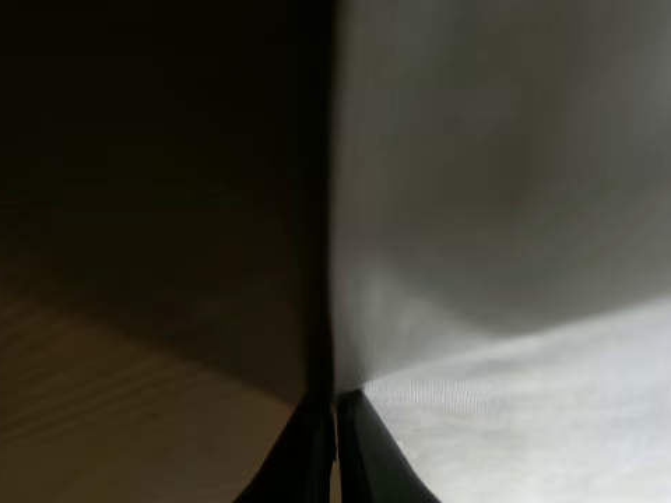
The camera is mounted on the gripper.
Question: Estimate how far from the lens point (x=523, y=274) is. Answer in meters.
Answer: approx. 0.090 meters

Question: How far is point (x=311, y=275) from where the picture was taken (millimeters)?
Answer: approx. 90 millimeters

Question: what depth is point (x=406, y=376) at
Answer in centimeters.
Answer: approx. 9.8 centimeters

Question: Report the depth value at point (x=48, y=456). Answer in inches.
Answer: approx. 4.8 inches

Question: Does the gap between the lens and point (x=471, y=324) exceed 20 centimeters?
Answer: no

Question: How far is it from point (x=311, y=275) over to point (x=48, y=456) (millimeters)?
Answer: approx. 95 millimeters

